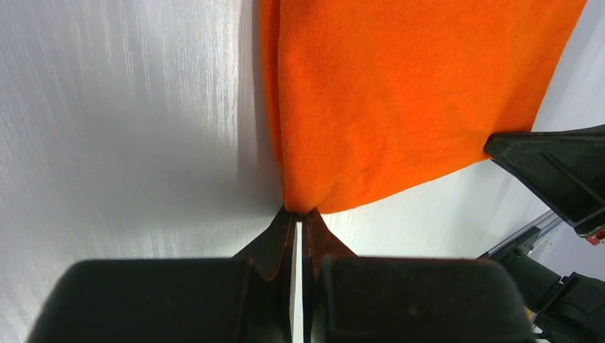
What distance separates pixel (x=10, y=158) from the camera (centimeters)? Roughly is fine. 8 cm.
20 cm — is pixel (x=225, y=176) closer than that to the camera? Yep.
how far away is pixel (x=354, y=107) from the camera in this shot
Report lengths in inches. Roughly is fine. 5 in.
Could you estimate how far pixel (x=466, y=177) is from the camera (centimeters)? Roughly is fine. 25 cm.
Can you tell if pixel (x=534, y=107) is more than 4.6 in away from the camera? Yep.
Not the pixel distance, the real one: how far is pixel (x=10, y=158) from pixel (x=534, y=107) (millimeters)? 292 mm.
